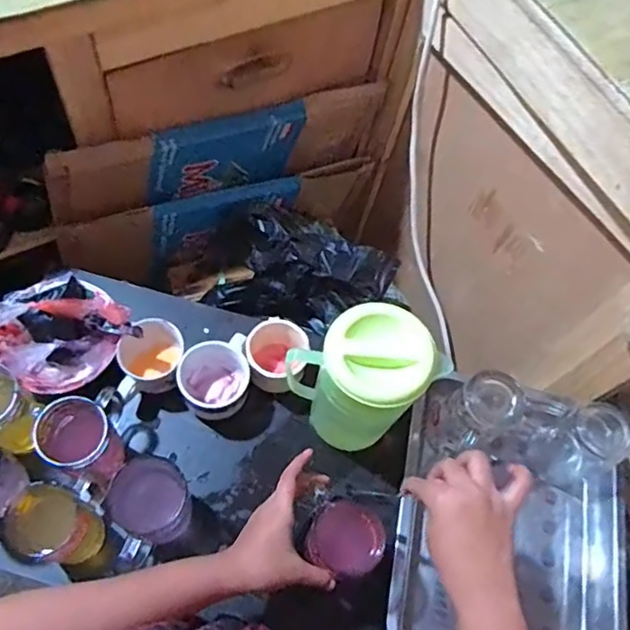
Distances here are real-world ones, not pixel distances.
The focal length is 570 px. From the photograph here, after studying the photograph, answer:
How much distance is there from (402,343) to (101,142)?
47.7 centimetres

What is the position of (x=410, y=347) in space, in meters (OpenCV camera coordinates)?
(0.092, 0.033, 0.558)

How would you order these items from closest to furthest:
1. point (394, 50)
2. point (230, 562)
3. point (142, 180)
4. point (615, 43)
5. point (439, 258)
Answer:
point (230, 562)
point (615, 43)
point (142, 180)
point (394, 50)
point (439, 258)

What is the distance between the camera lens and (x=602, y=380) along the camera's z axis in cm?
75.7

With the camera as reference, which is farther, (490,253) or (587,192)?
(490,253)

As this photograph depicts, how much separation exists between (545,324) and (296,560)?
20.71 inches

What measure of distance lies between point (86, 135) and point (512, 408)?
24.09 inches

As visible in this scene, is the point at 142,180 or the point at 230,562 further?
the point at 142,180

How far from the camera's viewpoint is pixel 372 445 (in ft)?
2.363

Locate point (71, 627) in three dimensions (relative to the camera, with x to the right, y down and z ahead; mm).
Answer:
(-188, 242, 407)

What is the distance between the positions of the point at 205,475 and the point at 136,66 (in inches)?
19.99

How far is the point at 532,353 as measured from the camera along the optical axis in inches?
34.83

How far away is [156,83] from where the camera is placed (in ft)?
2.402

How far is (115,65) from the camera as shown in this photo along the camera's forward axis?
2.255ft

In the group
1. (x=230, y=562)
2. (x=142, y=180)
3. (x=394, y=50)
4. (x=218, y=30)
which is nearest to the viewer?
(x=230, y=562)

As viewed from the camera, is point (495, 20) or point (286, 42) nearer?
point (495, 20)

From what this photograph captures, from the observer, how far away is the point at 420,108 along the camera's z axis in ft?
2.976

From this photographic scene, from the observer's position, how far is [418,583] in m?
0.645

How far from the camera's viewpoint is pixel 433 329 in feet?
3.494

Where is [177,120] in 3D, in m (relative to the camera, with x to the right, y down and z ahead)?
(-0.188, -0.263, 0.785)

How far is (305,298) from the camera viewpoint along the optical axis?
85.4 centimetres

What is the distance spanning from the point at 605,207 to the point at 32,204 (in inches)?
30.16

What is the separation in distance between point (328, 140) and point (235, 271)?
0.266 m
